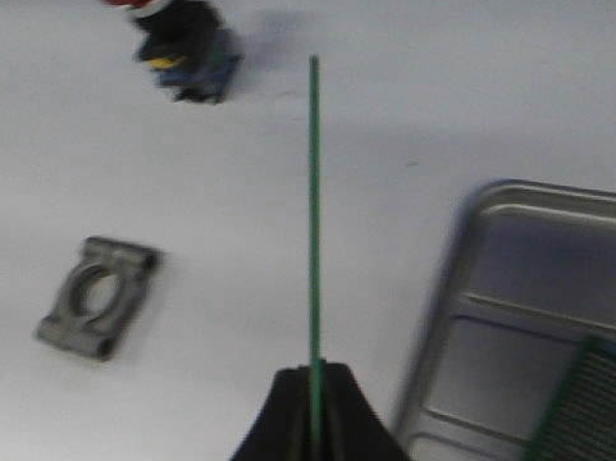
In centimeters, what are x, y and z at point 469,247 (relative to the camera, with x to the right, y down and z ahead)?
(6.3, 0.7, 24.6)

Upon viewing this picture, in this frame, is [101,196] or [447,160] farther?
[101,196]

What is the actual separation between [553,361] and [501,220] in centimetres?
5.8

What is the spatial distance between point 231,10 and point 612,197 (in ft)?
0.762

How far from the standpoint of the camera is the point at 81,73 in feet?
1.261

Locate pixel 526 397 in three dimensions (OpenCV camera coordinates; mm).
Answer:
(75, 57, 216)

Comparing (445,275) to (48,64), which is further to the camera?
(48,64)

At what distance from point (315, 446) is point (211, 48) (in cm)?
25.8

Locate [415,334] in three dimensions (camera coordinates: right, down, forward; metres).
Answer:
(0.041, 0.040, 0.241)

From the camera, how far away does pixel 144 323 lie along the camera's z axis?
284mm

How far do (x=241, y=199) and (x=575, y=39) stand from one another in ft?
0.538

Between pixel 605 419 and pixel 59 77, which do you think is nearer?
pixel 605 419

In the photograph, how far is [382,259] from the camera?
0.261 metres

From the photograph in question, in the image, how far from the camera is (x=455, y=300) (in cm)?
23.8

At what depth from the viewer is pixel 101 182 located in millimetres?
335

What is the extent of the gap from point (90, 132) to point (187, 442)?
19.0 cm

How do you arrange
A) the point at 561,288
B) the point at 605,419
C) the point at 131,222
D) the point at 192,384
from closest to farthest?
the point at 605,419, the point at 561,288, the point at 192,384, the point at 131,222

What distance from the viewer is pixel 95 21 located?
0.404 m

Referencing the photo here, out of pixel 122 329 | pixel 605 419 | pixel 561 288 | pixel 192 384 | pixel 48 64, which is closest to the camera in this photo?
pixel 605 419

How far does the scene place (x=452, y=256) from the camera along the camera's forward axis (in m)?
0.244

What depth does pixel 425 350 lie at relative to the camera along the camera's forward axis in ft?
0.764

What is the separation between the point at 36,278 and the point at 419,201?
19.4 centimetres

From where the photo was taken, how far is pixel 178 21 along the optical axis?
298mm
